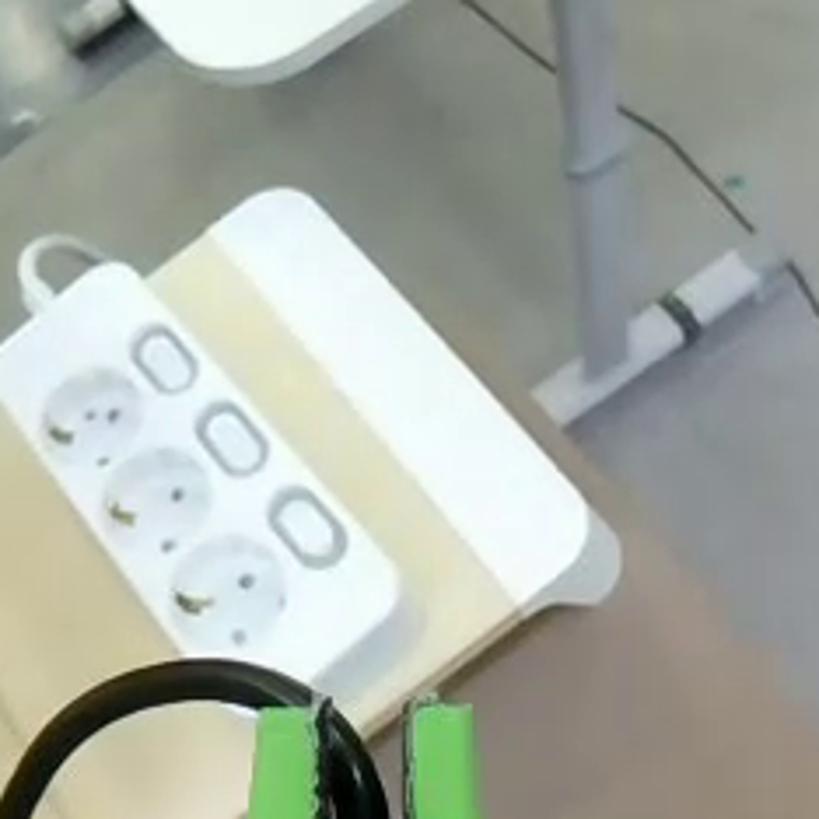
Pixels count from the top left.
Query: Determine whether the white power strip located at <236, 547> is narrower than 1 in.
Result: No.
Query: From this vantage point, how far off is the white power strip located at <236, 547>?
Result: 15.6 in.
